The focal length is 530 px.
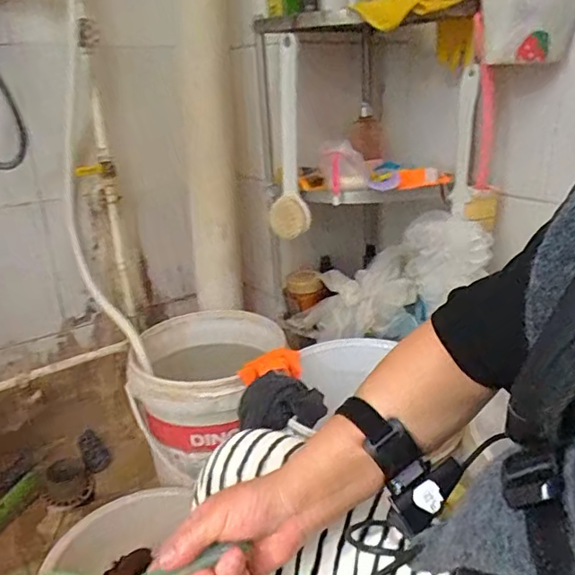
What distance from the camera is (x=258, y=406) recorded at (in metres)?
0.783

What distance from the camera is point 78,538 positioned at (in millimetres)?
930

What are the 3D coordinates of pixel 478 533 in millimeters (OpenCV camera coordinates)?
(94, 121, 259)

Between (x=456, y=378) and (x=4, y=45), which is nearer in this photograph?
(x=456, y=378)

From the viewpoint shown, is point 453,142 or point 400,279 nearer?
point 400,279

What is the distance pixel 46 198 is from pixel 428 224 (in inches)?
30.73

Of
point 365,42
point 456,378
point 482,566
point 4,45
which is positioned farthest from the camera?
point 365,42

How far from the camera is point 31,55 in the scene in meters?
1.043

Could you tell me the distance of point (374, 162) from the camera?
1.143m

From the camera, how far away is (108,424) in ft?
4.209

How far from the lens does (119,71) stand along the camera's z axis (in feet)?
3.446

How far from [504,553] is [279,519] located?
205mm

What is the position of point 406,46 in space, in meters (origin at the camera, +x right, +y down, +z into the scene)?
(0.253, -0.514, 1.127)

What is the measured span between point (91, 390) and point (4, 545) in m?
0.374

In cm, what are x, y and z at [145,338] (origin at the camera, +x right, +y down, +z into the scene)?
(-29.2, 10.4, 108.8)

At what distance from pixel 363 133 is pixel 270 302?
0.440 m

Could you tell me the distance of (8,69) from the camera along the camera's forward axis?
1.028 meters

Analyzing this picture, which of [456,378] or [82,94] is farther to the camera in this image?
[82,94]

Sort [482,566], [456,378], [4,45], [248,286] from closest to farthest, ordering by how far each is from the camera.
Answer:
[482,566] → [456,378] → [4,45] → [248,286]

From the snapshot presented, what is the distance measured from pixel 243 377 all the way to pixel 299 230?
29.7 cm

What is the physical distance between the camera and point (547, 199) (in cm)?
105.0

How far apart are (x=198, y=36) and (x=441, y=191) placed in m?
0.632

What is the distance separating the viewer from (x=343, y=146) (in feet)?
3.191
